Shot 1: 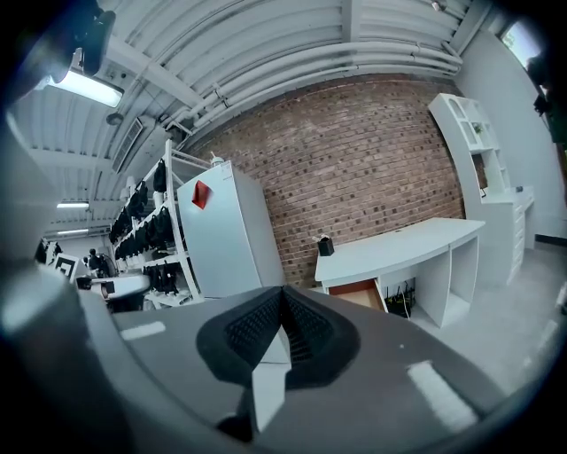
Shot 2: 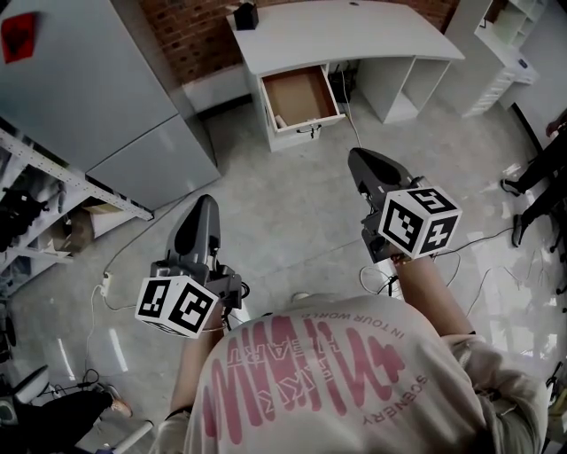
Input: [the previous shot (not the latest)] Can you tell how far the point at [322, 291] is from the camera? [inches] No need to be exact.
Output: ~48 in.
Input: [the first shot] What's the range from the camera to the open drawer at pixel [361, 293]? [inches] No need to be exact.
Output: ~28 in.
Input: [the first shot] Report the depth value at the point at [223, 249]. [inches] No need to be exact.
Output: ~30 in.
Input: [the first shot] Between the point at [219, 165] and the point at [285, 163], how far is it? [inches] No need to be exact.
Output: ~28 in.
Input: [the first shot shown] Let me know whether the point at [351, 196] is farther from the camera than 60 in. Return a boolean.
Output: False
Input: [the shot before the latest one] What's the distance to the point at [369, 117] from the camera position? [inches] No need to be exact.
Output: ~41 in.
